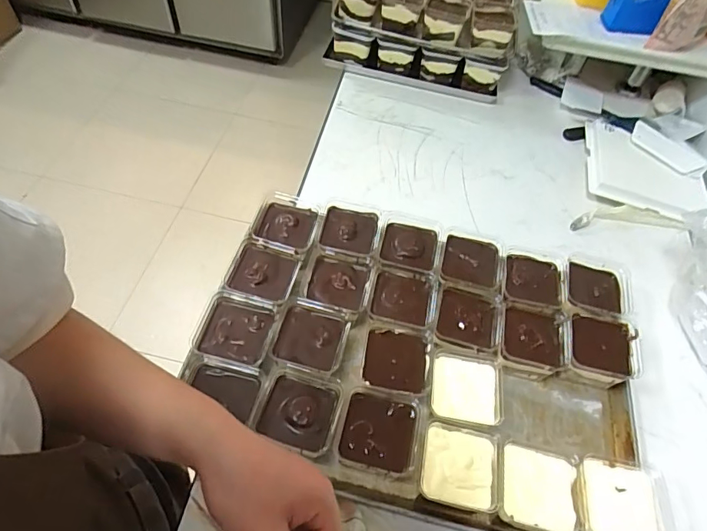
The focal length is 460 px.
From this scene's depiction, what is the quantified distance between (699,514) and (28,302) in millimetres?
773

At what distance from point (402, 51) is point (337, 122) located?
0.227m

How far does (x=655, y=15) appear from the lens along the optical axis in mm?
938

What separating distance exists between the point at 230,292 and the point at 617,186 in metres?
0.751

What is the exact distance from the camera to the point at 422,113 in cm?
101.0

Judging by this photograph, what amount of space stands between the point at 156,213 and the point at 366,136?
1311 mm

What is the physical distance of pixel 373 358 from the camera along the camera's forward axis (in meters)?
0.597

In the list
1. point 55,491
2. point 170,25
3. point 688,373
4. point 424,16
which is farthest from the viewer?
point 170,25

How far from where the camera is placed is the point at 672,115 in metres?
1.043

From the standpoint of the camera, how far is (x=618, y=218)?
863 mm

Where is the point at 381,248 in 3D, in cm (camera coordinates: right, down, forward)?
(4.4, -2.6, 71.5)

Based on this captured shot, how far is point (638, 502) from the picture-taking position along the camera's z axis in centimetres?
51.8

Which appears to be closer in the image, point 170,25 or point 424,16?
point 424,16

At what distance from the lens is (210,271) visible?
1781 mm

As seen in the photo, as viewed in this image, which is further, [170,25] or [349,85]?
[170,25]

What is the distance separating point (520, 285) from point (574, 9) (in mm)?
766

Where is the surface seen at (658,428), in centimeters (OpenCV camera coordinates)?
(42.9, 22.8, 64.4)

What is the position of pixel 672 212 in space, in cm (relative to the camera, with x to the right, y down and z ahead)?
(59.7, -9.8, 85.8)

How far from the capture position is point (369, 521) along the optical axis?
1.805ft

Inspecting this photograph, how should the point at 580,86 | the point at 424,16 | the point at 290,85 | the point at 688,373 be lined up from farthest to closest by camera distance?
1. the point at 290,85
2. the point at 580,86
3. the point at 424,16
4. the point at 688,373

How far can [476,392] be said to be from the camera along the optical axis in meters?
0.586

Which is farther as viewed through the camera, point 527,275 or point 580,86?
point 580,86

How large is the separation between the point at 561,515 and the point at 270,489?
14.37 inches
